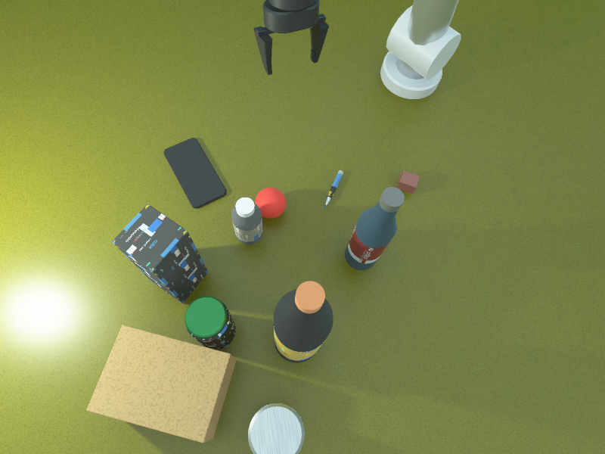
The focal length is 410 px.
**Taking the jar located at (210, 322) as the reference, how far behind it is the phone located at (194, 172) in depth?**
225mm

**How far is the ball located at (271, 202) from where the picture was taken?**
733mm

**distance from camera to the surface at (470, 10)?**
1040mm

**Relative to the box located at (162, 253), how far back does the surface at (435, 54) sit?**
252mm

